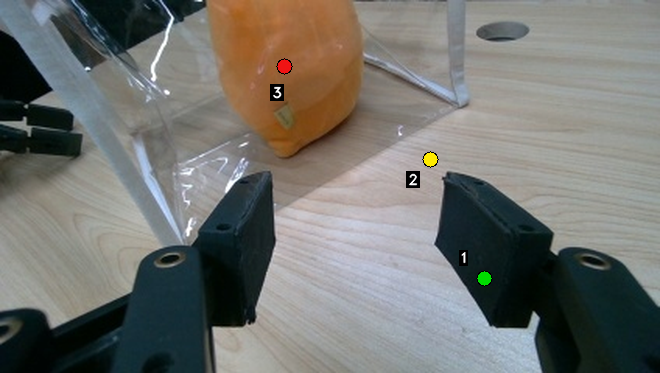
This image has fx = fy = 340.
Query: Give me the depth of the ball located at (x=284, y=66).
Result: 21.0 centimetres.
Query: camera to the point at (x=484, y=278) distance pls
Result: 8.1 centimetres.
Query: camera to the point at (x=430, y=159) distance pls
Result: 23.9 centimetres.
